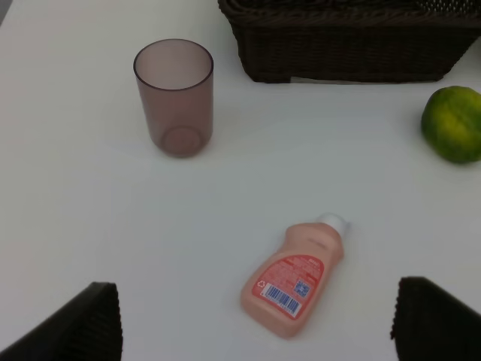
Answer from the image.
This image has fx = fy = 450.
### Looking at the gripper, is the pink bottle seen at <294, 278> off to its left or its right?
Right.

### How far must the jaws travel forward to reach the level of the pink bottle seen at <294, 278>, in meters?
Approx. 0.20 m.

